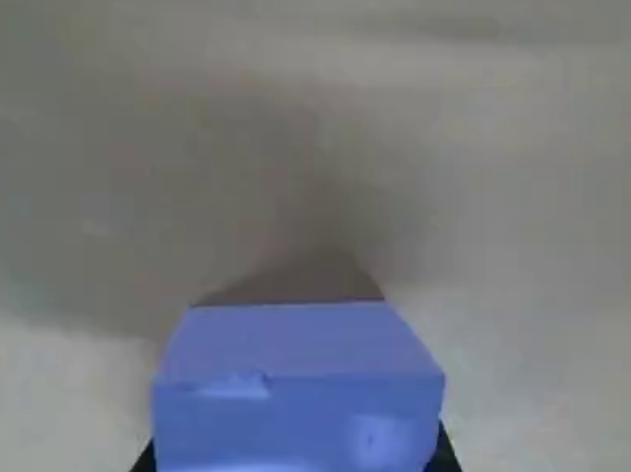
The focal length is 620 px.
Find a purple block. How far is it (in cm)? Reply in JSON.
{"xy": [298, 410], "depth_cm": 12.2}
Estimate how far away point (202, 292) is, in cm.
17.9
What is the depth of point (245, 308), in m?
0.177
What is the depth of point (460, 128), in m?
0.183
